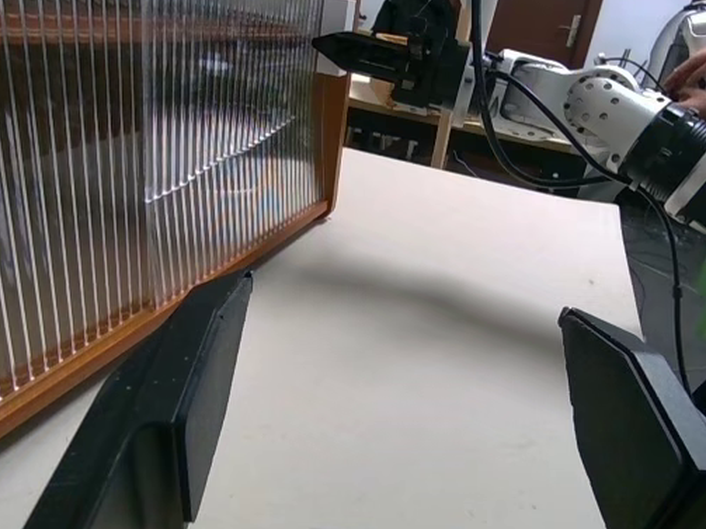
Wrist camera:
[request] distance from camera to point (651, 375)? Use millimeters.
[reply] 80 mm
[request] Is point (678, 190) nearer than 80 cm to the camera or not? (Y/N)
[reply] Y
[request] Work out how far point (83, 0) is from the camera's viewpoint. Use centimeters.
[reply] 20.3 cm
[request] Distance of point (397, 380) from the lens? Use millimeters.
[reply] 299 mm
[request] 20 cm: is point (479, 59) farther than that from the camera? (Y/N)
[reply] Y
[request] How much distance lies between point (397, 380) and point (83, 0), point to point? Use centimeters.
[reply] 22.2 cm
